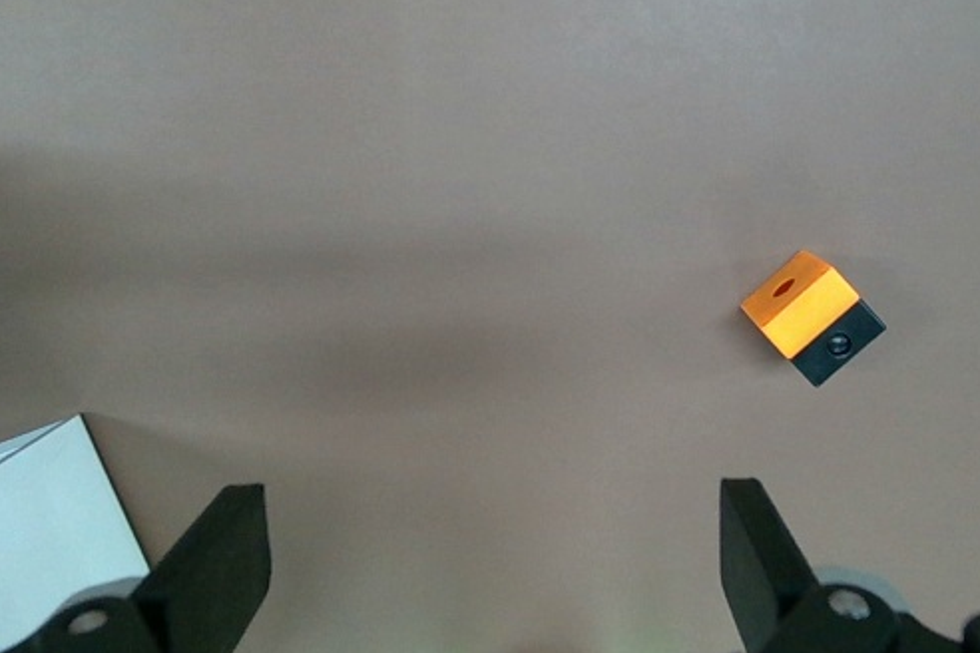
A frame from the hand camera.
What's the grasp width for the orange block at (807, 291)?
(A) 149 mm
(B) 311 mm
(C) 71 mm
C
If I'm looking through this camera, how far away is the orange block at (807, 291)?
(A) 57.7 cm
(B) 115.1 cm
A
